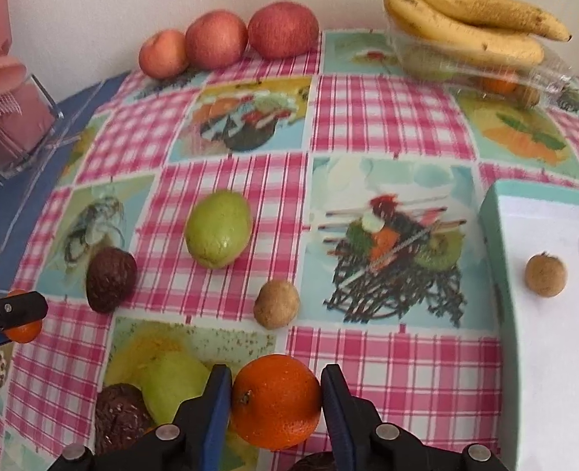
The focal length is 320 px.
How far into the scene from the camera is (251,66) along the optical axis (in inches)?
12.68

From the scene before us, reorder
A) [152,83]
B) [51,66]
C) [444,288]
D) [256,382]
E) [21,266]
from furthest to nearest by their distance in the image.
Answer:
[51,66], [152,83], [21,266], [444,288], [256,382]

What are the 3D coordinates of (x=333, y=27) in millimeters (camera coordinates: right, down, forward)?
(59, -276, 344)

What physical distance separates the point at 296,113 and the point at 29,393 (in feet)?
1.052

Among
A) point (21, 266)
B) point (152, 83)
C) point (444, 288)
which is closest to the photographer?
point (444, 288)

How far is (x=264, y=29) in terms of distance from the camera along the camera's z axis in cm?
28.2

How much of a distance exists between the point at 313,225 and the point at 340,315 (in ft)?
0.196

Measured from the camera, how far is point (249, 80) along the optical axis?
0.300m

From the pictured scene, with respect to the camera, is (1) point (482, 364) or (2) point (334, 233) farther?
(2) point (334, 233)

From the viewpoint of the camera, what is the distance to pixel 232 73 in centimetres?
32.2

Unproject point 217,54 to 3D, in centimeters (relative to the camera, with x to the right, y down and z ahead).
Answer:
(-7.6, -20.8, 30.8)

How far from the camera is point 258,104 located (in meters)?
0.265

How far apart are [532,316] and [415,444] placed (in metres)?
0.131

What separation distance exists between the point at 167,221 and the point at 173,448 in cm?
18.1

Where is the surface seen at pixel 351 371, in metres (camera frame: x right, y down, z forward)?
(0.032, 0.068, 0.146)

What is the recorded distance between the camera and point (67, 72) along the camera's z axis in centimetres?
40.6

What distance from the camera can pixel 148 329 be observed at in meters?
0.177

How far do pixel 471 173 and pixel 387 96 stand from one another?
10.3cm

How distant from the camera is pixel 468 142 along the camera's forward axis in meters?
0.204

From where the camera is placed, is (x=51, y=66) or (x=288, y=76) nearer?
(x=288, y=76)

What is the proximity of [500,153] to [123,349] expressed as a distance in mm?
302

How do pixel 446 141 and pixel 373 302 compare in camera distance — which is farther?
pixel 446 141

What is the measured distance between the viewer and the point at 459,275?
162mm
